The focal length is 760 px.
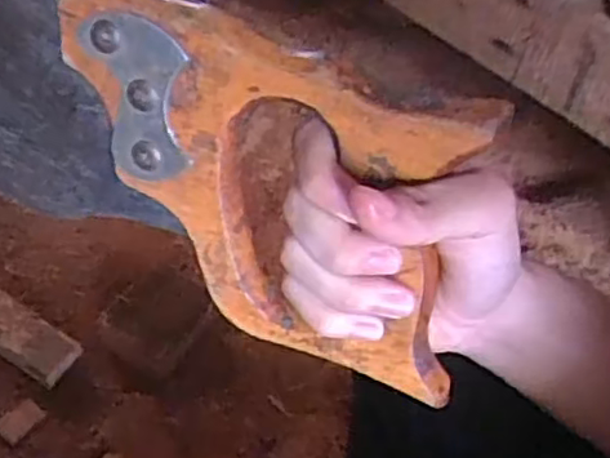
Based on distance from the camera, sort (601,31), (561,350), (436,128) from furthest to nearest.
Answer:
(601,31)
(561,350)
(436,128)

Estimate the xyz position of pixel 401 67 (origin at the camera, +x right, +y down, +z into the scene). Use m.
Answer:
(0.166, -0.286, 1.380)

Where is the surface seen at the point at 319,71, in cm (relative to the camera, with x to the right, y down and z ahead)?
(0.4, -5.5, 26.8)

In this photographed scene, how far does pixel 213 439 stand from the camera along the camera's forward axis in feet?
2.660

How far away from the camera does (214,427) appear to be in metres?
0.818

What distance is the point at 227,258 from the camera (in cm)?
30.7

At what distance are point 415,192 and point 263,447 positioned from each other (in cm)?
59.9

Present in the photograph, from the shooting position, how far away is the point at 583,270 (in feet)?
3.530

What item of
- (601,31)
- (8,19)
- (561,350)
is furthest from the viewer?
(601,31)

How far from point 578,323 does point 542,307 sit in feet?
0.074

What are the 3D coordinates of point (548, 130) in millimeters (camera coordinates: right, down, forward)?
(369, -154, 1249)

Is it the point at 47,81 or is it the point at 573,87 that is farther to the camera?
the point at 573,87

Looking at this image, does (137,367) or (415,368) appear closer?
(415,368)

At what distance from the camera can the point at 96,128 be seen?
0.307m

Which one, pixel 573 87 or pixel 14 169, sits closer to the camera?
pixel 14 169

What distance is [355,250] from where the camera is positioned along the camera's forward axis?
27.9 cm

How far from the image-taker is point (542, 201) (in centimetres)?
115.1

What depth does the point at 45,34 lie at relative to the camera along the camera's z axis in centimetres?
29.5

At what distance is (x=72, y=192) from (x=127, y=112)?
2.27 inches

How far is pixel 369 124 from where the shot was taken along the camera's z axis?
27.0cm

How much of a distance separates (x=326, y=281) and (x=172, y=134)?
80 mm

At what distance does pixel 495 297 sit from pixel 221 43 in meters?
0.138

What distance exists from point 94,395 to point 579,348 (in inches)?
23.14
